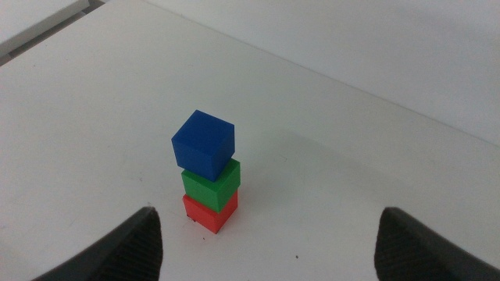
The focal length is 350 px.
Measured across, the blue cube near <204, 137> comes to 2.6 inches.
Of the blue cube near <204, 137> and the small matte red cube near <212, 219>, the camera is farther from the small matte red cube.
Looking through the camera, the green cube near <212, 193> is about 15.5 inches away.
